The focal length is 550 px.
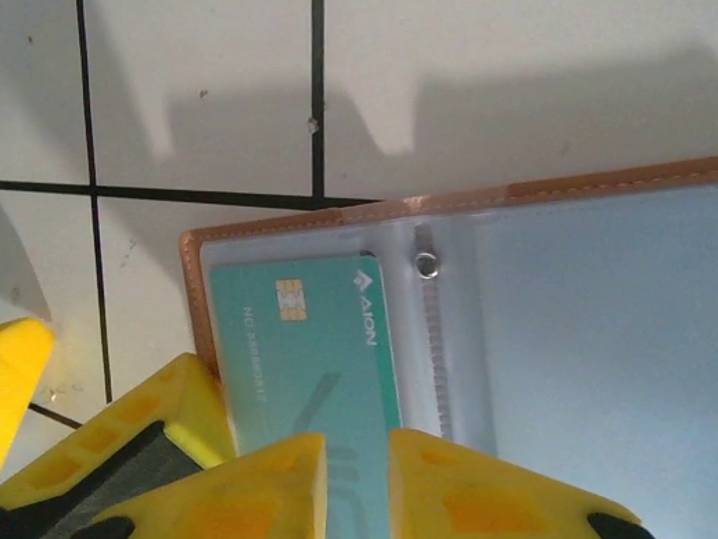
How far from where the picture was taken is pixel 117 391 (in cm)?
21.0

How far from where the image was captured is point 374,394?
136mm

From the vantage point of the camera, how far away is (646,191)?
0.11m

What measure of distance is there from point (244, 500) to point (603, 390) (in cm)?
7.8

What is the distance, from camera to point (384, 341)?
0.13 metres

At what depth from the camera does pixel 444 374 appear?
129 millimetres

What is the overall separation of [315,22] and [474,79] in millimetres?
46

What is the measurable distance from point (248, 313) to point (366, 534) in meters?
0.07

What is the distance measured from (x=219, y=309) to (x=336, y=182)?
51 millimetres

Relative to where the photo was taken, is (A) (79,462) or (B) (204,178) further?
(B) (204,178)

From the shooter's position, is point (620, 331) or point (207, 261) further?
point (207, 261)

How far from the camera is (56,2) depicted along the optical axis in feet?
0.62

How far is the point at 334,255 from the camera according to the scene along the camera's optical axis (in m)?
0.14

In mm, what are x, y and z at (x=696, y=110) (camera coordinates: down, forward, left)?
(-30, 103, -63)

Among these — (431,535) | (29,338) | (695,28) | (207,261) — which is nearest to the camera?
(431,535)

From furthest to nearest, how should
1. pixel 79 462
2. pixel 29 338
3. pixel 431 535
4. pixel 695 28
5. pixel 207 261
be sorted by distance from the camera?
1. pixel 29 338
2. pixel 207 261
3. pixel 79 462
4. pixel 695 28
5. pixel 431 535

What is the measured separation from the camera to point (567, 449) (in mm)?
118

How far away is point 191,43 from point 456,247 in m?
0.10

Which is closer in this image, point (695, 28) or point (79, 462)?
point (695, 28)

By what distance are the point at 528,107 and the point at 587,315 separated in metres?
0.04

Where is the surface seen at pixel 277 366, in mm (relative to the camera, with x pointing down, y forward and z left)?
(27, 151, 22)

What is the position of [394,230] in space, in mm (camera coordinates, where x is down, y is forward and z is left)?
(-9, 131, -8)

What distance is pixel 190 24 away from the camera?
0.526ft
